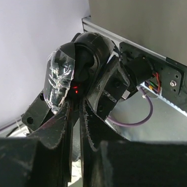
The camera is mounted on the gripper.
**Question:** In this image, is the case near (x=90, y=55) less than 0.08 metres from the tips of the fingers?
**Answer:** yes

